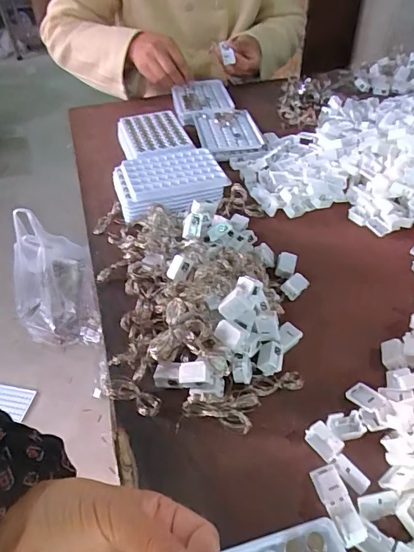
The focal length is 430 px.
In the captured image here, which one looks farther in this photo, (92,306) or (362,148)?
(92,306)

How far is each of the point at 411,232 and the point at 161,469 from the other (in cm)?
39.4

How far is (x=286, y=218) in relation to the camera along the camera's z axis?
0.55 m

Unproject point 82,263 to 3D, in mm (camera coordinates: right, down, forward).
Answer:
(-368, -36, 1284)

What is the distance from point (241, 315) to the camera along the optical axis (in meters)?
0.38

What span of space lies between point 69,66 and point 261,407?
812mm

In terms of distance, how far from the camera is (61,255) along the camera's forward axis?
128.4 cm

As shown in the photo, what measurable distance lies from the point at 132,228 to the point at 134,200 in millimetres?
35

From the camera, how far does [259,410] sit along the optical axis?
36.7 cm

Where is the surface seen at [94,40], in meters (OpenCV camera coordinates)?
(-0.206, -0.430, 0.794)

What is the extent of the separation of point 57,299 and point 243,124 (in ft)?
2.65

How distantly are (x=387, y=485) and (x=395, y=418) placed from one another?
0.170ft

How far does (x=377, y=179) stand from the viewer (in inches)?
21.90

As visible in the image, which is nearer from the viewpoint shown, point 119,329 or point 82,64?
point 119,329

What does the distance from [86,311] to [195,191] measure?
2.832 feet

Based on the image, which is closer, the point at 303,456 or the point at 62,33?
the point at 303,456

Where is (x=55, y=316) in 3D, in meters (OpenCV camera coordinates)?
(-0.445, 0.118, 1.275)

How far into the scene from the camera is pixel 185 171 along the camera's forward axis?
0.57 metres

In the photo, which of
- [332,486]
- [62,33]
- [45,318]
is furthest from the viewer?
[45,318]

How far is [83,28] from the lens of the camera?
0.81 metres

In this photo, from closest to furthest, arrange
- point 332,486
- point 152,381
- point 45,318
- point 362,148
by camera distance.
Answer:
point 332,486
point 152,381
point 362,148
point 45,318

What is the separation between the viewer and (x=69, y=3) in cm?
85.5

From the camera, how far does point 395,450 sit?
0.33m
